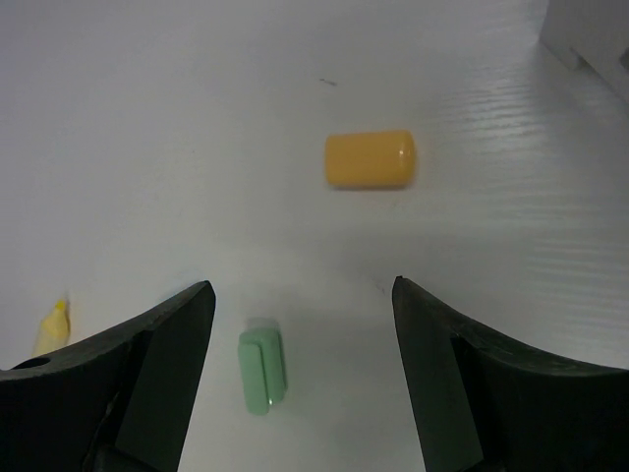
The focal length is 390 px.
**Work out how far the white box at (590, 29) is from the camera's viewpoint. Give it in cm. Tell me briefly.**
I'd say 11.9 cm.

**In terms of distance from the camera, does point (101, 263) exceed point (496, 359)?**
yes

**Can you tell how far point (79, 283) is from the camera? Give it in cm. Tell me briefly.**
About 28.9 cm from the camera.

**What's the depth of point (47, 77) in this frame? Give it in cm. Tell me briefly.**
That's 28.2 cm.

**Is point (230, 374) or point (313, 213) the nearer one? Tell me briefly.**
Pretty sure it's point (313, 213).

